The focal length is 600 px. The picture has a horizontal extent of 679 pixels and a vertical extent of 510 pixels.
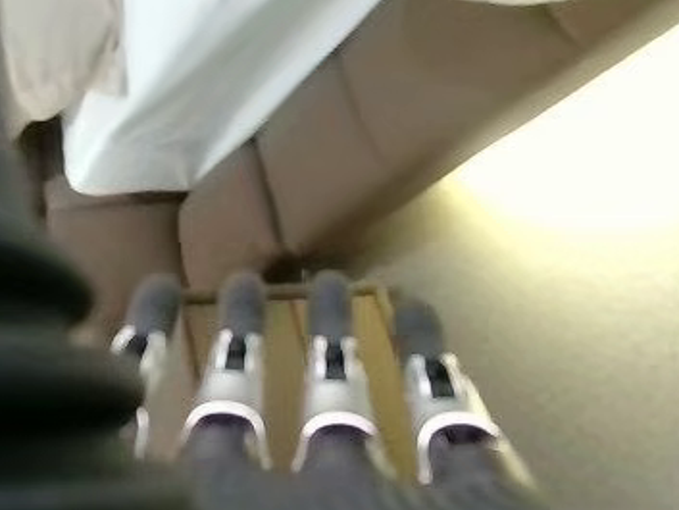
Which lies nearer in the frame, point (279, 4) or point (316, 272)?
point (279, 4)

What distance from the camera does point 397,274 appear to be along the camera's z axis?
0.850 m

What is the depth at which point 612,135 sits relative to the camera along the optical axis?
0.662 meters

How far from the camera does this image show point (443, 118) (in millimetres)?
579

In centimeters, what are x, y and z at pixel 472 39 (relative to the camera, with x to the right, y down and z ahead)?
(11.8, -19.6, 54.6)

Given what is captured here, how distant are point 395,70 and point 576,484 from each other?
0.471 meters

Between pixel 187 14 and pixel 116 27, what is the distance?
0.160 m

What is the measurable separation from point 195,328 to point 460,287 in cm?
33.8

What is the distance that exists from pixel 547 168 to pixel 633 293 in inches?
5.94

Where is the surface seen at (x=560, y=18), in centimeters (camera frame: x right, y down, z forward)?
(17.5, -19.2, 49.8)

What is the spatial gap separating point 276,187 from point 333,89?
15.1 cm

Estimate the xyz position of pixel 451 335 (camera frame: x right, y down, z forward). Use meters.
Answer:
(0.135, 0.097, 0.809)

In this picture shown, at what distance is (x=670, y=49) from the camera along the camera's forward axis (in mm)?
619

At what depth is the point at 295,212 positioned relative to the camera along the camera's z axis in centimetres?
72.4

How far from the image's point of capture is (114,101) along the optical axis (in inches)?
28.38

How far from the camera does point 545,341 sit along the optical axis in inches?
28.76

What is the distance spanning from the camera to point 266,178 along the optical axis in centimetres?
75.6

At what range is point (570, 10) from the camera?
1.614 feet

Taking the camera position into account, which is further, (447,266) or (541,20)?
(447,266)
